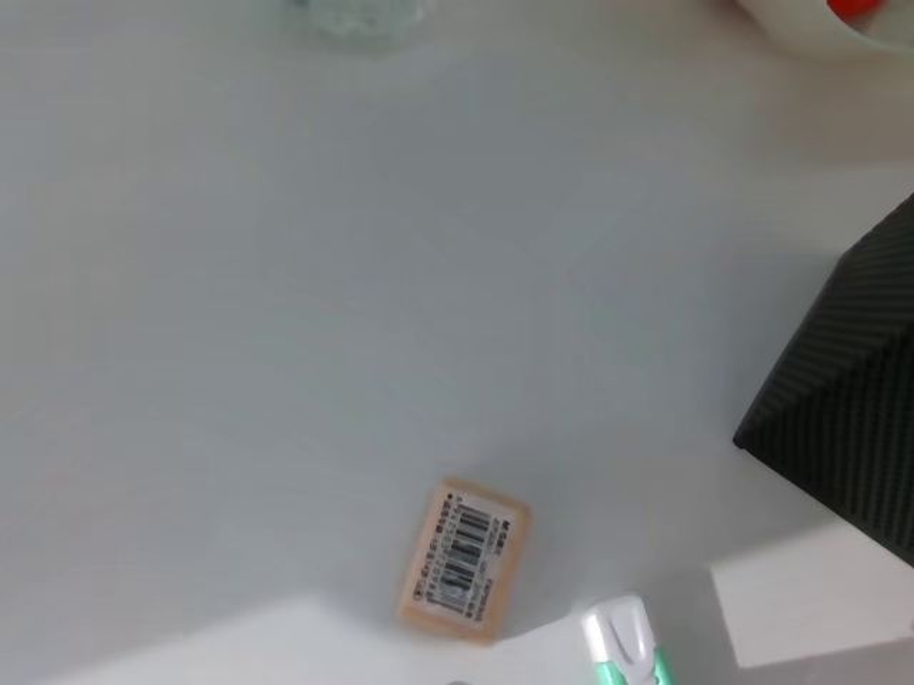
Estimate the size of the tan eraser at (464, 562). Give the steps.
True size ≈ 3.3 cm
Opposite edges: (443, 634), (486, 489)
Apparent size = √((486 − 443)² + (634 − 489)²) = 151 px
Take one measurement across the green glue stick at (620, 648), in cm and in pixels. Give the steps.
True size ≈ 1.4 cm
Opposite edges: (591, 657), (654, 638)
Apparent size = √((654 − 591)² + (657 − 638)²) = 66 px
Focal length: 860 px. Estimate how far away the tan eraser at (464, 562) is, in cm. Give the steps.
Distance from the camera = focal length × true size ÷ apparent size = 860 × 3.3 ÷ 151 = 18.8 cm
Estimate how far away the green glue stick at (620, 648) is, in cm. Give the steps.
Distance from the camera = focal length × true size ÷ apparent size = 860 × 1.4 ÷ 66 = 18.2 cm
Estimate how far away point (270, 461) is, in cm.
20.3
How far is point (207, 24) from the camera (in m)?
0.247
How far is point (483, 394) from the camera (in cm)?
21.7
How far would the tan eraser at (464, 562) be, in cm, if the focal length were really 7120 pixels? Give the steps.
Distance from the camera = focal length × true size ÷ apparent size = 7120 × 3.3 ÷ 151 = 155.6 cm
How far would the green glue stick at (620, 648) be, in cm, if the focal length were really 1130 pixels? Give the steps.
Distance from the camera = focal length × true size ÷ apparent size = 1130 × 1.4 ÷ 66 = 24.0 cm
